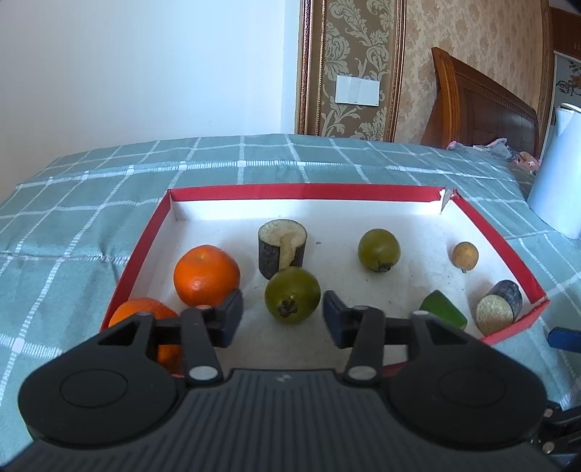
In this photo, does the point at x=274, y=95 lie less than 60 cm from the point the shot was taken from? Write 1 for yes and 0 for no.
0
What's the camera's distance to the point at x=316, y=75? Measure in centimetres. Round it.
66 cm
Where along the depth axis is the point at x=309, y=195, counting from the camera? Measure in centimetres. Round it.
26 cm
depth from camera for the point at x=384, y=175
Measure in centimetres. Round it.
39 cm
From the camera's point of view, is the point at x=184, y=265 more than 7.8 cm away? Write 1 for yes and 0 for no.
1
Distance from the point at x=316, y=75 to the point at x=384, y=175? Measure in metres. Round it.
0.45 m
